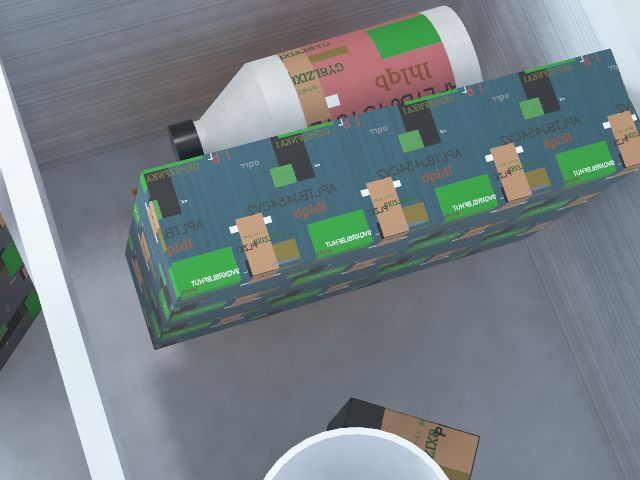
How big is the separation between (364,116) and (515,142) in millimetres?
69

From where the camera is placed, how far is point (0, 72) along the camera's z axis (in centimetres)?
56.1

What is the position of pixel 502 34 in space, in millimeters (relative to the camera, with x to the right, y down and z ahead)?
(105, -119, 713)

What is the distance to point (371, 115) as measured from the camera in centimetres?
53.5

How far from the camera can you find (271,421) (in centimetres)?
73.8

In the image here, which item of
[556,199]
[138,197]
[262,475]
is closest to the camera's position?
[138,197]

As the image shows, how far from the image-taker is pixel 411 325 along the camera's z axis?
76.5 centimetres

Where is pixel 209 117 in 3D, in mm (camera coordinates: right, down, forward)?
(-58, -65, 650)

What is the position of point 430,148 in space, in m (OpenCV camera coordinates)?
(0.048, -0.040, 0.537)

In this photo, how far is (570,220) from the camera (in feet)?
2.288

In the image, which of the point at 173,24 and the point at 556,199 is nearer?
the point at 556,199

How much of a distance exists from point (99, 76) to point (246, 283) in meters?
0.218

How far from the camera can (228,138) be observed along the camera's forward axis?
643mm

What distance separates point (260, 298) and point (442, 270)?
0.717 feet

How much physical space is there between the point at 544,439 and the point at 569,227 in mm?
136

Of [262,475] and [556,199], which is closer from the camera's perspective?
[556,199]

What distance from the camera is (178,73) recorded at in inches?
28.26

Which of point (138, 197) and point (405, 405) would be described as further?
point (405, 405)

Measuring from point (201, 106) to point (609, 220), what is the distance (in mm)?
267

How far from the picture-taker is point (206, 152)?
649 mm

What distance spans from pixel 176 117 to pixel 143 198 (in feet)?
0.837

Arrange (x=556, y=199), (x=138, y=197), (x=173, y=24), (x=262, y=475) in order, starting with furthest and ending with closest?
(x=262, y=475)
(x=173, y=24)
(x=556, y=199)
(x=138, y=197)

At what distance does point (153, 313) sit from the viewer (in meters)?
0.610
